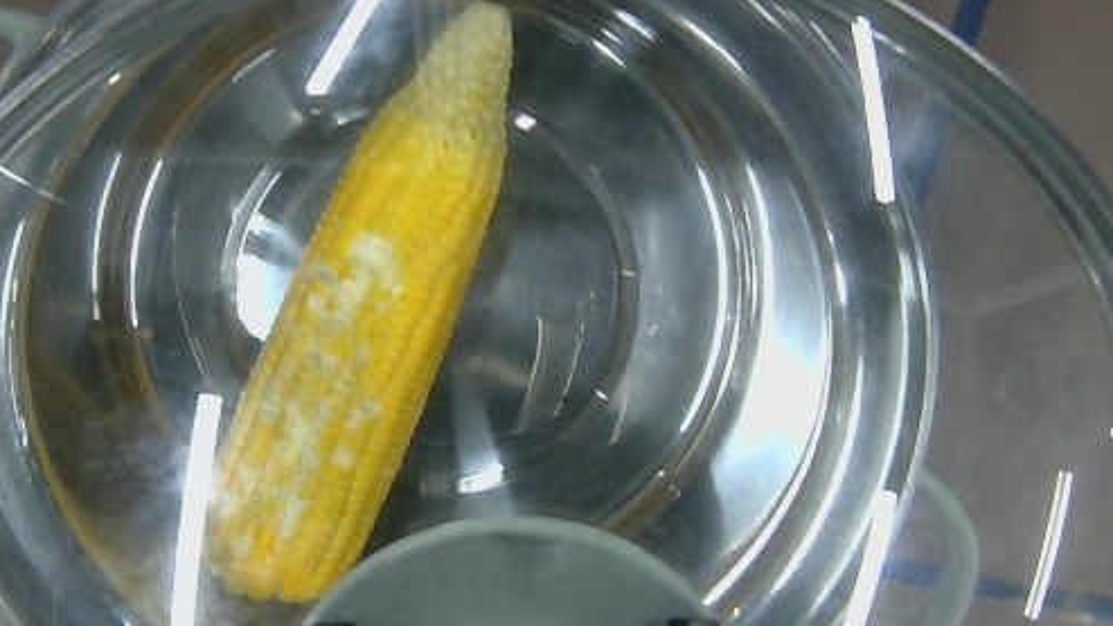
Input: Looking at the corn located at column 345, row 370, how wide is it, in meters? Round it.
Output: around 0.05 m
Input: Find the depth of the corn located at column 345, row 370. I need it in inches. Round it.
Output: around 11 in
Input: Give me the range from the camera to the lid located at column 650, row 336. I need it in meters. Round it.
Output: around 0.29 m
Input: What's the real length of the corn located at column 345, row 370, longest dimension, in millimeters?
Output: around 173 mm
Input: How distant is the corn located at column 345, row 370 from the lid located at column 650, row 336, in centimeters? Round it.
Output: around 8 cm
